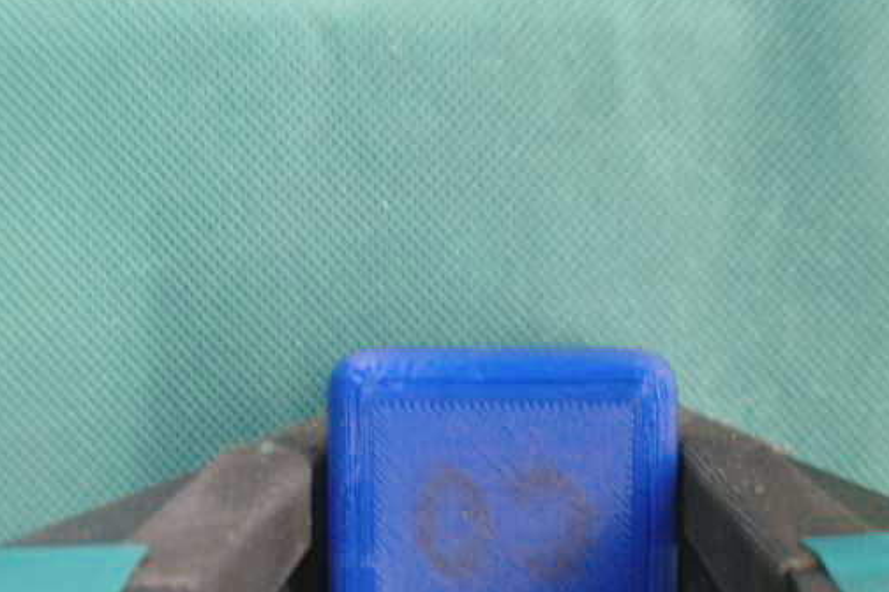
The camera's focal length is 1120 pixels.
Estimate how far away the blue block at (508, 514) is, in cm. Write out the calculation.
Real size: about 4.0 cm
Endpoints: (328, 514), (676, 514)
Apparent size = 676 - 328 = 348 px
Depth = focal length * real size / apparent size = 1120 * 4.0 / 348 = 12.9 cm
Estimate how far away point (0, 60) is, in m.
0.169
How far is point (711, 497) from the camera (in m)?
0.124
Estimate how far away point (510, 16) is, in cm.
17.0
